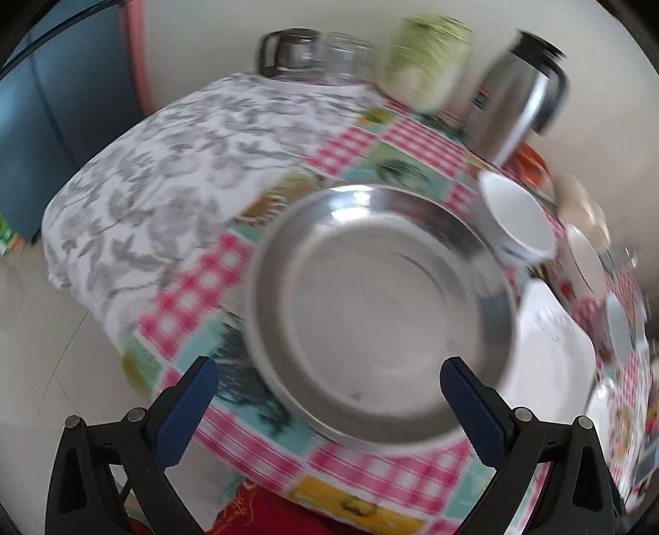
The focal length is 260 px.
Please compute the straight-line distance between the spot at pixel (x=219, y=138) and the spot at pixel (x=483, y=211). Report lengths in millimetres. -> 335 mm
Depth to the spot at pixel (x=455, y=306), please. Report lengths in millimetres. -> 225 mm
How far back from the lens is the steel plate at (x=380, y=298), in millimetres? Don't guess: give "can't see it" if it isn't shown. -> 220 mm
